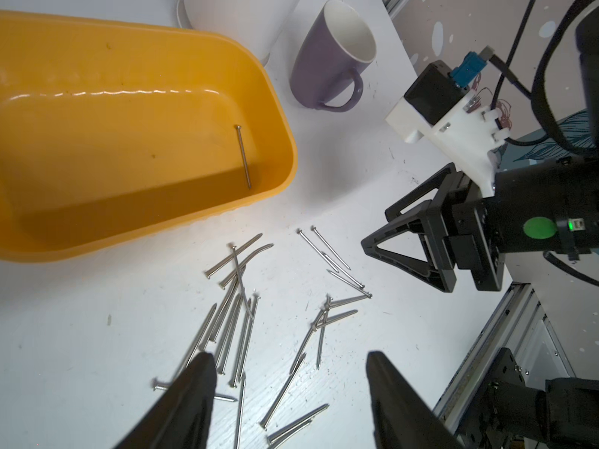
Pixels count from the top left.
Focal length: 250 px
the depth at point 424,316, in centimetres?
39.5 cm
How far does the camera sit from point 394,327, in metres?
0.357 m
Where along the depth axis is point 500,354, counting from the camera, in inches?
18.3 in
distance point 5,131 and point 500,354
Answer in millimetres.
711 mm
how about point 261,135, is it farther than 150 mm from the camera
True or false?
True
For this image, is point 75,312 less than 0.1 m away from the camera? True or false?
False
